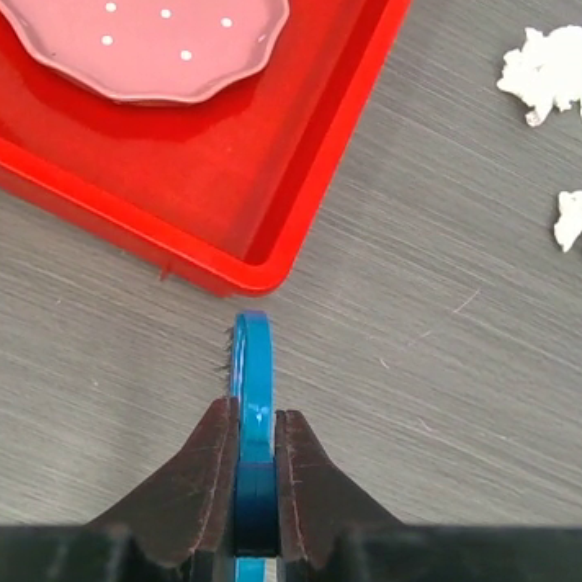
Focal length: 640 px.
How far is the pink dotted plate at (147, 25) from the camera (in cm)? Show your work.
Physical size ≈ 17.1 cm
Edges: (12, 25), (283, 25)
Apparent size = 283 - 12 = 271 px
Depth = focal length * physical size / apparent size = 640 * 17.1 / 271 = 40.4 cm
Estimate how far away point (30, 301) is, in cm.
37.1
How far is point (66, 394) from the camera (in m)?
0.365
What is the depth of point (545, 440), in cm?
44.1
